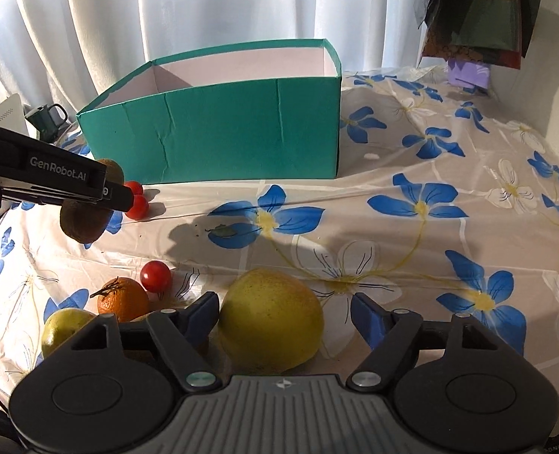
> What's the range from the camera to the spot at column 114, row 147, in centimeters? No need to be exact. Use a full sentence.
Seen from the camera, the spot at column 114, row 147 lies at a depth of 26 centimeters.
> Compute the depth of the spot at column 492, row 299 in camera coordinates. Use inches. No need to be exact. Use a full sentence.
From the lens, the spot at column 492, row 299 is about 7 inches away.
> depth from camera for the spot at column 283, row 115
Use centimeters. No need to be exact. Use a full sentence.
From the viewpoint of this photo, the spot at column 283, row 115 is 23 centimeters away.
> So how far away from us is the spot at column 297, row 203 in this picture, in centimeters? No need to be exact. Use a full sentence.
From where the picture was taken, the spot at column 297, row 203 is about 26 centimeters away.
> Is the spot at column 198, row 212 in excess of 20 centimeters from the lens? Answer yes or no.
yes
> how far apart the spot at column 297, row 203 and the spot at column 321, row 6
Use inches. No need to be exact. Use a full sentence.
The spot at column 321, row 6 lies at a distance from the spot at column 297, row 203 of about 17 inches.
